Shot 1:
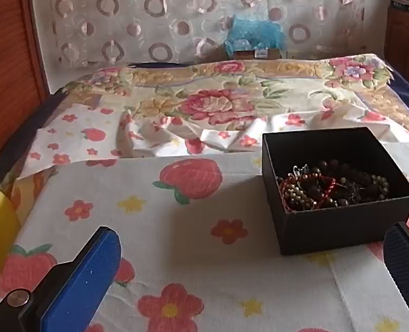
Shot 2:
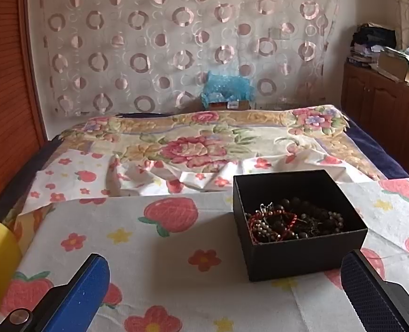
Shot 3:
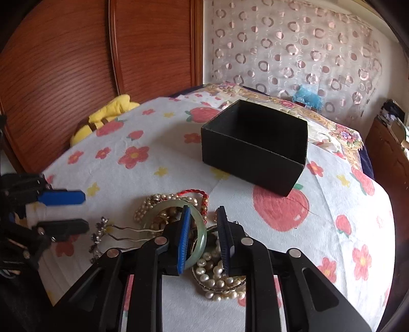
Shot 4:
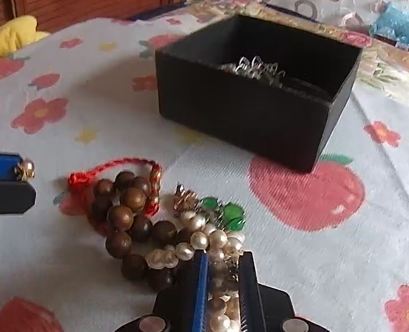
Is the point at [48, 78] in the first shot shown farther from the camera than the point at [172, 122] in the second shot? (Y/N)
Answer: Y
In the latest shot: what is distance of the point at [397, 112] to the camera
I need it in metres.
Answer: 0.284 metres
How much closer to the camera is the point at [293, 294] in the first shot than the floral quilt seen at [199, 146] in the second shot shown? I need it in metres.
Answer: 0.975 metres
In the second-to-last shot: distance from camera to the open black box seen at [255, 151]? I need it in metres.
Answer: 0.162 metres
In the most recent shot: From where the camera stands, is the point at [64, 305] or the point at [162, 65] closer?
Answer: The point at [64, 305]
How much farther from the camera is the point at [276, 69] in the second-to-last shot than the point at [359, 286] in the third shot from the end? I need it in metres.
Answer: 1.382 metres
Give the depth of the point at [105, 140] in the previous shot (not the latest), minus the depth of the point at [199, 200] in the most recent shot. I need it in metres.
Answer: 0.084 metres
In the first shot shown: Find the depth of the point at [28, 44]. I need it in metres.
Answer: 1.099 metres
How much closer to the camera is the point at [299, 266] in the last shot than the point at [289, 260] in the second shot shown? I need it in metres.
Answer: 0.106 metres
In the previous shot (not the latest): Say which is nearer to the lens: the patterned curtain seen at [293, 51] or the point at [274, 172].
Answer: The point at [274, 172]
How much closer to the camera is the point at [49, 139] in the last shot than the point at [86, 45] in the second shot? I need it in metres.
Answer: 1.639 metres
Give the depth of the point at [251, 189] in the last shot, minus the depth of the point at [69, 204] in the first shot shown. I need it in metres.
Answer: -0.169 metres
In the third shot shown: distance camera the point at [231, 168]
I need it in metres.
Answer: 0.202 metres
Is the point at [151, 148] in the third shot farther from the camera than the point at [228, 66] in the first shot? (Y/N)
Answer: N
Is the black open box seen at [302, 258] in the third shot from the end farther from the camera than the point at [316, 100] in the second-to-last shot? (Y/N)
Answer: N
